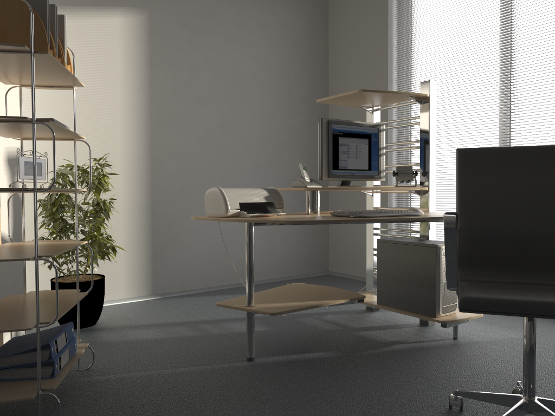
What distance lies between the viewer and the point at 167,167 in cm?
399

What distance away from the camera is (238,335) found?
2909 mm

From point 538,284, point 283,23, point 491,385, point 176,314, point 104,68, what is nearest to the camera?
point 538,284

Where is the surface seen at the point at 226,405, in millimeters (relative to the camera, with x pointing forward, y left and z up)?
(1943, 207, -799)

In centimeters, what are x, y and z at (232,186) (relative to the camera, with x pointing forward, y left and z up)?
(436, 41, 20)

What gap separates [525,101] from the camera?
3577mm

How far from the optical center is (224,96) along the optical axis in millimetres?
4295

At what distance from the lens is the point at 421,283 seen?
283 cm

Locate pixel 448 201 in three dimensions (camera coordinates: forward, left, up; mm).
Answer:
(3982, -1417, 56)

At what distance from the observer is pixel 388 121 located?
10.9ft

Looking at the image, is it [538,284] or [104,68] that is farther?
[104,68]

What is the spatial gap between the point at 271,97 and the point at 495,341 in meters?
2.90

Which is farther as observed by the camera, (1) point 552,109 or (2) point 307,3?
(2) point 307,3

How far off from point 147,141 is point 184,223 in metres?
0.75

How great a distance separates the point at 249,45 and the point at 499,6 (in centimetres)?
210

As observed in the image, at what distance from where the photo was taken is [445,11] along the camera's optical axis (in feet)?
13.1

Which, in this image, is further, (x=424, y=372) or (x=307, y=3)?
(x=307, y=3)

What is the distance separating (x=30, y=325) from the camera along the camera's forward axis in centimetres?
173

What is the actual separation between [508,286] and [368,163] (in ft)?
5.25

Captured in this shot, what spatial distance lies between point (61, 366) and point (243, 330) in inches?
49.0

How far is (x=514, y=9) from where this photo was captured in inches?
143

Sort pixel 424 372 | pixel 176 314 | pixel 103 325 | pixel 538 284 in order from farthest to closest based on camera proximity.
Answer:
1. pixel 176 314
2. pixel 103 325
3. pixel 424 372
4. pixel 538 284

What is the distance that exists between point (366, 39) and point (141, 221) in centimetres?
269
